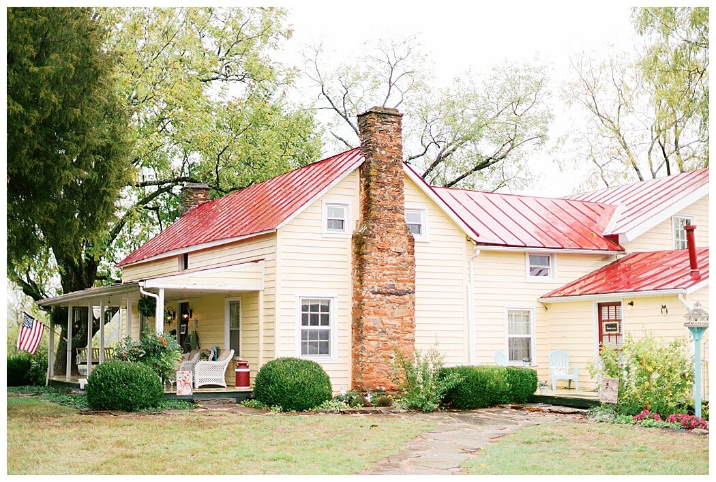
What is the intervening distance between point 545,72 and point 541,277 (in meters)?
16.1

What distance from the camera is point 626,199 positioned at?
1000 inches

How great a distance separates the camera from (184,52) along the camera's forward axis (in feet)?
92.7

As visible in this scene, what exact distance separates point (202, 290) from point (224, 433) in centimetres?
570

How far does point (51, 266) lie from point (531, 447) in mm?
21346

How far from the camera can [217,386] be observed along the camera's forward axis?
19531 millimetres

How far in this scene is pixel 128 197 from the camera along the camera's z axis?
28.7m

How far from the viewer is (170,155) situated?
2842 centimetres

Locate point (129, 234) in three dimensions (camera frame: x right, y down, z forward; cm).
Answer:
(-768, -21, 2864)

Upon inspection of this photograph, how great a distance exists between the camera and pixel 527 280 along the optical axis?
2195cm

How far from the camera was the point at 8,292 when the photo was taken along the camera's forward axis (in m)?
52.3

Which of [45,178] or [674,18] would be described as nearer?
[45,178]

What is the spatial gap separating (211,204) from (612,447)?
52.4 ft

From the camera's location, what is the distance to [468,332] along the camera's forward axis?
2086 cm

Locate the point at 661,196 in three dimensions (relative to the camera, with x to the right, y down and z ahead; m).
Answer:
(8.58, -1.27, 24.08)

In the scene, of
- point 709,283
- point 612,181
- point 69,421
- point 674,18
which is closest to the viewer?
point 69,421

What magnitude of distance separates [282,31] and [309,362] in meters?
16.6

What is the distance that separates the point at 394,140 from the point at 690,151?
1691cm

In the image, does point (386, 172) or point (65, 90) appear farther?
point (386, 172)

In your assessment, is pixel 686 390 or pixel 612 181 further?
pixel 612 181

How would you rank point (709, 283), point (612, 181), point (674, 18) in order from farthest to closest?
point (612, 181) > point (674, 18) > point (709, 283)

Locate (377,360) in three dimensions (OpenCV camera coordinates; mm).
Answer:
(424, 2617, 18547)

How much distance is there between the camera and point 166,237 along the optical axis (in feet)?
82.9
